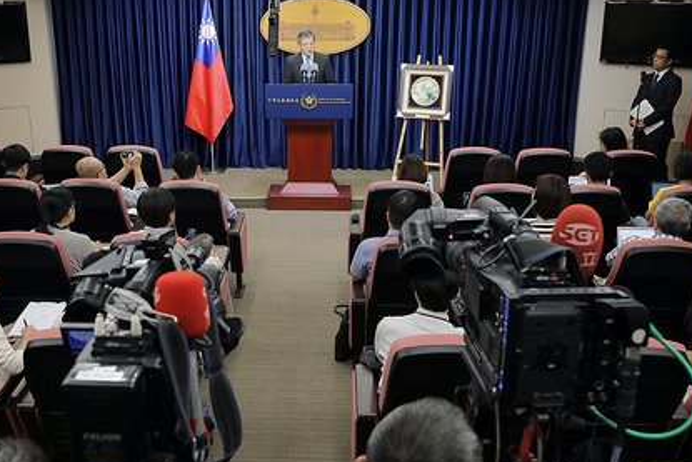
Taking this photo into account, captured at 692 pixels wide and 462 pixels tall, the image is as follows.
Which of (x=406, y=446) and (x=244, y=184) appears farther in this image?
(x=244, y=184)

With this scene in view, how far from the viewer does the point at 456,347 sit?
2430 millimetres

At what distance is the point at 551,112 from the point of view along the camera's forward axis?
30.2 ft

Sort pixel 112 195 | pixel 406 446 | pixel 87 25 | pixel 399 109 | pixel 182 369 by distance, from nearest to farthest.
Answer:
1. pixel 406 446
2. pixel 182 369
3. pixel 112 195
4. pixel 399 109
5. pixel 87 25

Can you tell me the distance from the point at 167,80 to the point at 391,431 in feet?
27.8

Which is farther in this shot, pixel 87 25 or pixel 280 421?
pixel 87 25

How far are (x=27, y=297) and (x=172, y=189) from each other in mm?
1287

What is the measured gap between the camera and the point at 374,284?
3.65 meters

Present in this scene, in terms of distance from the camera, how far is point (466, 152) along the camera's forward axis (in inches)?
236

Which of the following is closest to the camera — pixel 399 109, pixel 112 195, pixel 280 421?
pixel 280 421

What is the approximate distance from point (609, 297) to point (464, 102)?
799cm

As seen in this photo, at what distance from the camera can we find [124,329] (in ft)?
5.20

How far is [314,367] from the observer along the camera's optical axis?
427 cm

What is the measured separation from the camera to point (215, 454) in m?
3.37

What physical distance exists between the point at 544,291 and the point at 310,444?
91.0 inches

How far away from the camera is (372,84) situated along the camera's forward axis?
913cm

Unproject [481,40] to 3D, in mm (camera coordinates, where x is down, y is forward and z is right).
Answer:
(-2266, 8989, 1607)

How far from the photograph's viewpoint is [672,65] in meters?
7.97

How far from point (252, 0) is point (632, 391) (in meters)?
8.17

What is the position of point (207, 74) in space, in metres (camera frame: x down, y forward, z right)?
(-1.80, 8.45, -1.59)

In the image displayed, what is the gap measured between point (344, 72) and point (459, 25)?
1.46m

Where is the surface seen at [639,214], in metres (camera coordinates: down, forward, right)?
(-0.13, 6.23, 2.43)

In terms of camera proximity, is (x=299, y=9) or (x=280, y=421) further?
(x=299, y=9)
